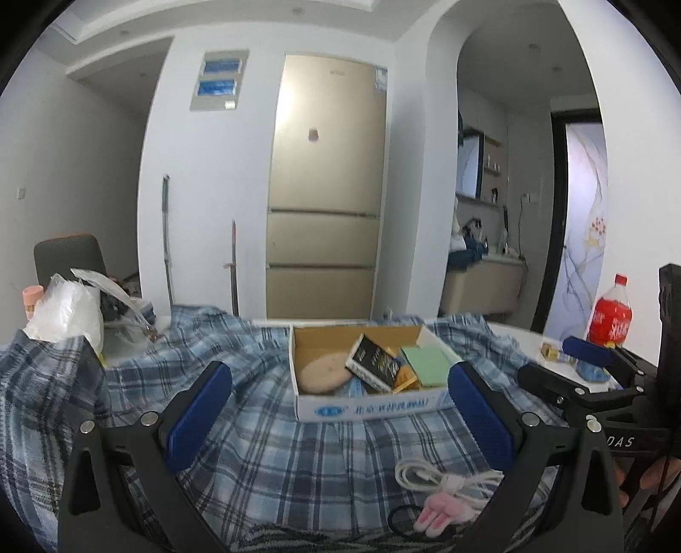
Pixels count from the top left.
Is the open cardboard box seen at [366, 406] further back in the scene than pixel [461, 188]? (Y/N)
N.
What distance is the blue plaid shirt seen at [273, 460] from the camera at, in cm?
20.5 centimetres.
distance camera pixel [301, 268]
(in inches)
46.0 inches.
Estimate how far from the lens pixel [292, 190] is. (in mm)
1062 millimetres.
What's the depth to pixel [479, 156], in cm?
175.2 centimetres.
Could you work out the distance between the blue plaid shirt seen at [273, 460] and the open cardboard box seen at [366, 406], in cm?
11.6 centimetres.
